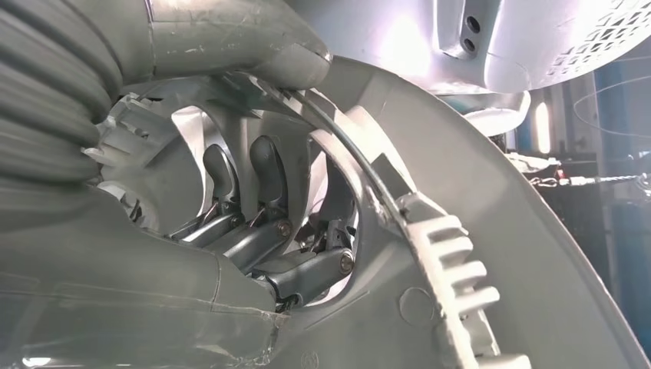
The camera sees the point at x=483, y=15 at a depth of 13.4 centimetres.
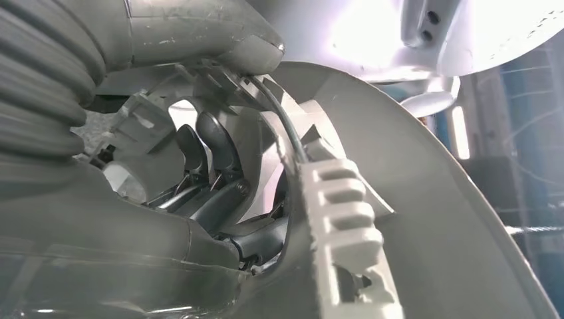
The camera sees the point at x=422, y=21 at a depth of 14.9 centimetres.
